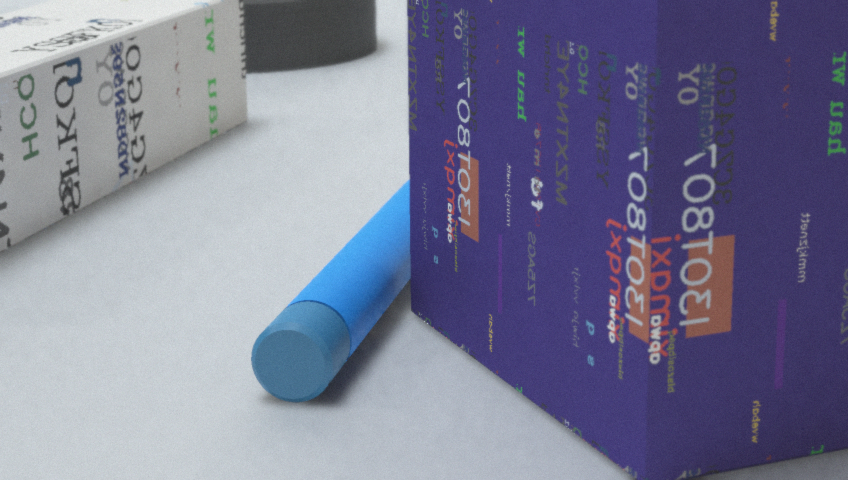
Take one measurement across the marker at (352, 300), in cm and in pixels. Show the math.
Physical size ≈ 1.4 cm
Edge pixels: (321, 270), (375, 322)
Apparent size = sqrt((375 - 321)^2 + (322 - 270)^2) = 75 px
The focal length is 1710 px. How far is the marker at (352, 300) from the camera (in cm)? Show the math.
Depth = focal length * physical size / apparent size = 1710 * 1.4 / 75 = 31.9 cm
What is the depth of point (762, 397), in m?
0.254
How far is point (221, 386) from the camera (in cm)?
29.3
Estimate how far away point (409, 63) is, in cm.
31.6
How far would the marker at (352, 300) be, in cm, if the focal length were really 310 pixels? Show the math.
Depth = focal length * physical size / apparent size = 310 * 1.4 / 75 = 5.8 cm
